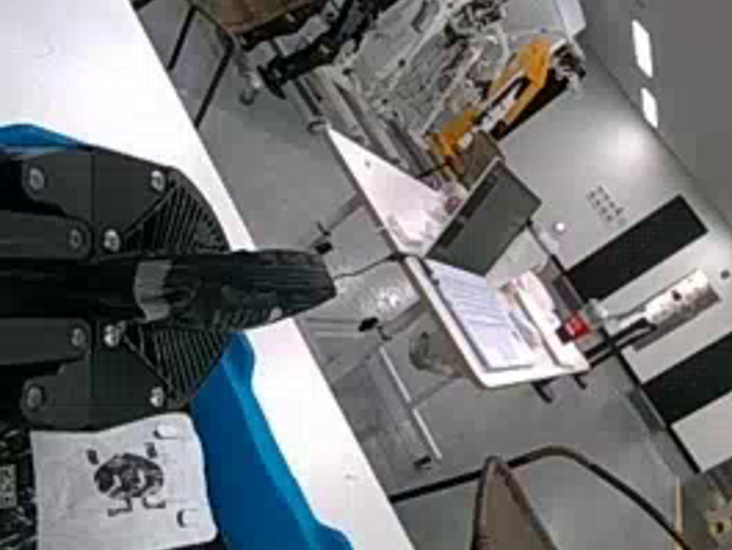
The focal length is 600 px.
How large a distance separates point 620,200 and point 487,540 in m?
7.290

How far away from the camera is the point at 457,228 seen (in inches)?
45.48

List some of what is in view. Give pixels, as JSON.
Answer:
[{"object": "black packet", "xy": [285, 288]}]

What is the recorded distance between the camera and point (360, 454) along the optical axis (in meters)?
0.457

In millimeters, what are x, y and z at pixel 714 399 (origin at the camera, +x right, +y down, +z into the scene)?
(4870, 1742, 7942)

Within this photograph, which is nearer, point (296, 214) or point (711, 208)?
point (296, 214)

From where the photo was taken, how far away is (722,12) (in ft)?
14.329

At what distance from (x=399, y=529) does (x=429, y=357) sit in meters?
1.075

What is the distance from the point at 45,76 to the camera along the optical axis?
17.20 inches

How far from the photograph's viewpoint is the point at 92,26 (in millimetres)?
536

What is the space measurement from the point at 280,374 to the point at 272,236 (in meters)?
2.001

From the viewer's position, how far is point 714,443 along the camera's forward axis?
8.023 metres

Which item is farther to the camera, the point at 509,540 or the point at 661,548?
the point at 661,548

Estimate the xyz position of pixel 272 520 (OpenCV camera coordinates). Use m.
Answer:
(-0.040, 0.105, 0.259)

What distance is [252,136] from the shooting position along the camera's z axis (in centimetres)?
287.1

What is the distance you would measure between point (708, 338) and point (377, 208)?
324.76 inches

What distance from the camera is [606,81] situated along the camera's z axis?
7.479m
